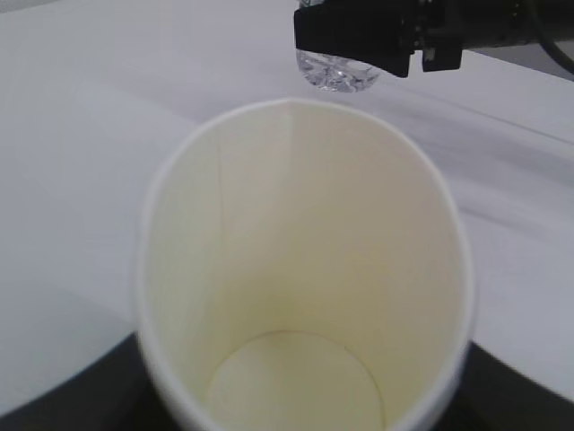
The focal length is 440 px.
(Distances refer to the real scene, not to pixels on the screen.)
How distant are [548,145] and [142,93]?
0.372 meters

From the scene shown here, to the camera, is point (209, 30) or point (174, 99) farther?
point (209, 30)

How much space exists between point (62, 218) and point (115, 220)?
0.026 meters

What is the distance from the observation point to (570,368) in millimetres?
218

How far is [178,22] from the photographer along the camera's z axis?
522 mm

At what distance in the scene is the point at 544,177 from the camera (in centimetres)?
37.1

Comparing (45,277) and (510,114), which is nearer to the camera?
(45,277)

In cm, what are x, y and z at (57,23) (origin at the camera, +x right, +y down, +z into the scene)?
(-23.2, -17.9, 45.0)

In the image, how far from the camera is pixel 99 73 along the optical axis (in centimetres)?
37.9

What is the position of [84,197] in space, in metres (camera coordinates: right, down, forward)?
(-0.115, -0.002, 0.253)

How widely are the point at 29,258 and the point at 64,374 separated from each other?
6.9 cm

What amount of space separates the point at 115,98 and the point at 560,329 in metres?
0.338

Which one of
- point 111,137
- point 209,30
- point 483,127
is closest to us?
point 111,137

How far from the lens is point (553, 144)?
1.398 ft

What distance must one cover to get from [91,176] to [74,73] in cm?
15.0

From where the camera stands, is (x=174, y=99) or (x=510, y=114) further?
(x=510, y=114)

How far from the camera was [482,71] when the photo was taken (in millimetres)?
563

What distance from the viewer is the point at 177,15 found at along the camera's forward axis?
540 mm

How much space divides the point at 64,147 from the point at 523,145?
384 millimetres

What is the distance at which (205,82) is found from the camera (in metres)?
0.408

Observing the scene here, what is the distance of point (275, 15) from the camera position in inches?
23.83

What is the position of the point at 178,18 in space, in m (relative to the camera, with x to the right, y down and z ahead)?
(-0.130, -0.219, 0.533)

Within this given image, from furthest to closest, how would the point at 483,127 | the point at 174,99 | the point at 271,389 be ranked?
the point at 483,127, the point at 174,99, the point at 271,389
